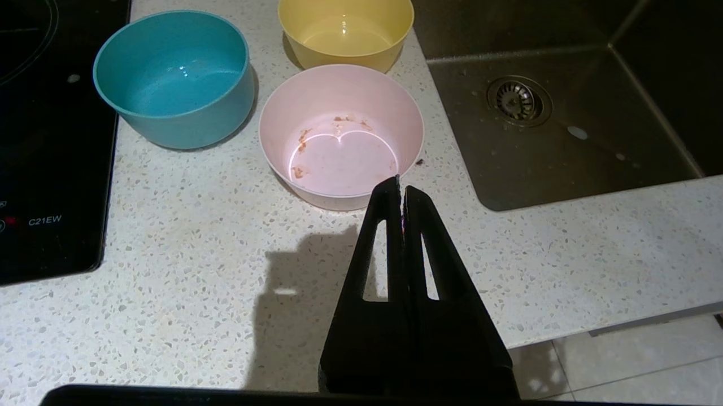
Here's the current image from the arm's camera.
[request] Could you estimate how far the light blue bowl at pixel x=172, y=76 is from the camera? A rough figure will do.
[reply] 32 centimeters.
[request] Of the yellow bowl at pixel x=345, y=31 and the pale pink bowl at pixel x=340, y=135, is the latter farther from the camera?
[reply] Nope.
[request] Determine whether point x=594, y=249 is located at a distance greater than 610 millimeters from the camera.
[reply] Nope.
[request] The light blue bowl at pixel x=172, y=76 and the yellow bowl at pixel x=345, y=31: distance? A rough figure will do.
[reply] 17 centimeters.
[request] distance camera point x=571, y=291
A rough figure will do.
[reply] 26 centimeters.
